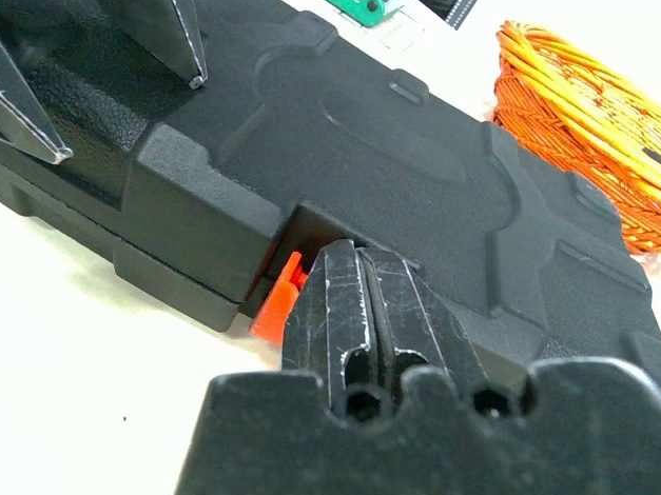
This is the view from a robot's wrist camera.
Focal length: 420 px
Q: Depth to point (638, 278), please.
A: In camera coordinates, point (638, 278) has a depth of 16.1 cm.
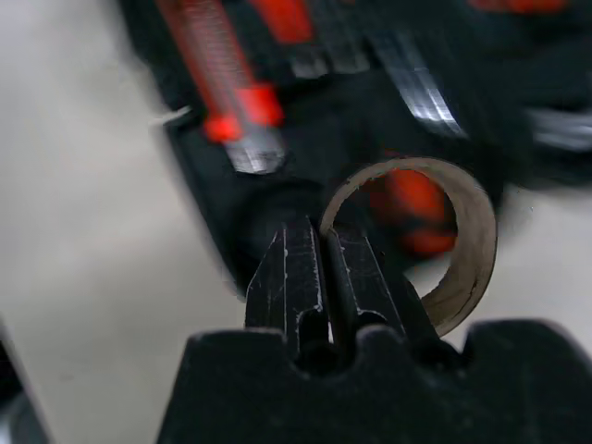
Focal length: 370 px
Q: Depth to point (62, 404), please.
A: In camera coordinates, point (62, 404) has a depth of 15.7 cm.
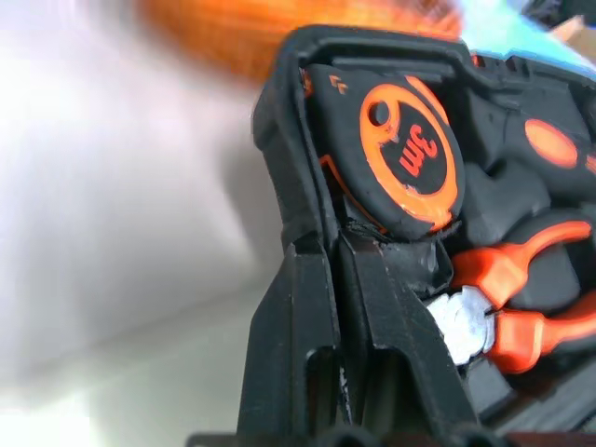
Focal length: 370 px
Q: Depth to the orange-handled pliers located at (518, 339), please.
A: In camera coordinates, the orange-handled pliers located at (518, 339) has a depth of 11.0 cm.
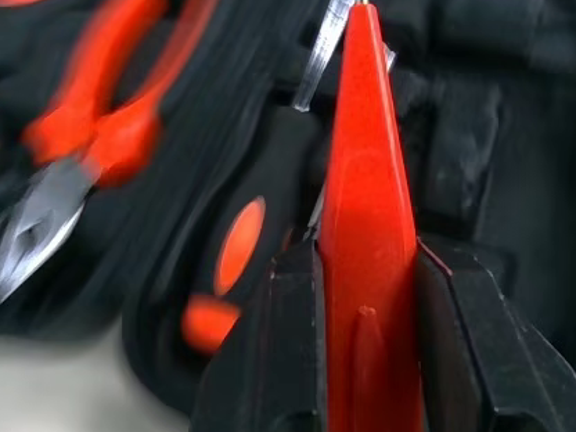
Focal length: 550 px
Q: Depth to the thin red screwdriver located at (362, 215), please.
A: In camera coordinates, the thin red screwdriver located at (362, 215) has a depth of 9.2 cm.
